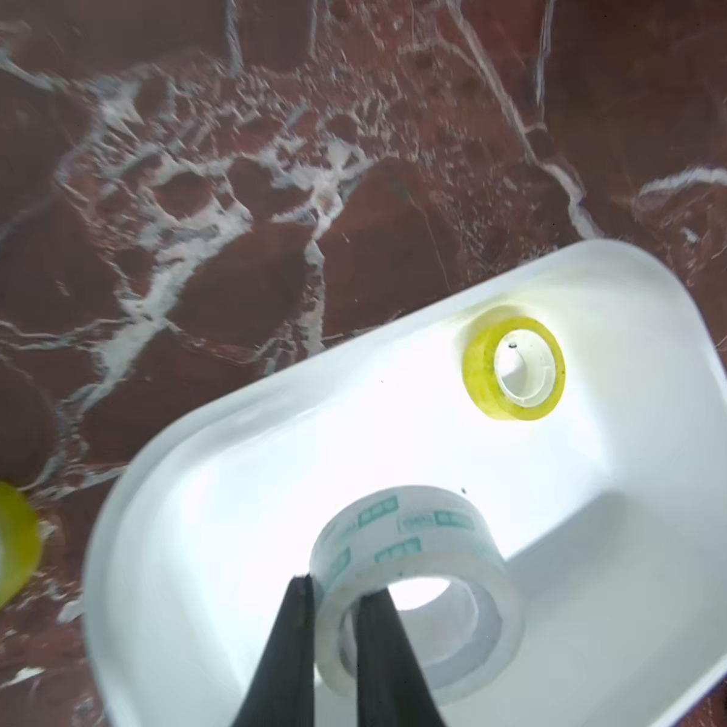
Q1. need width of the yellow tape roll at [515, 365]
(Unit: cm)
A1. About 5.2 cm.

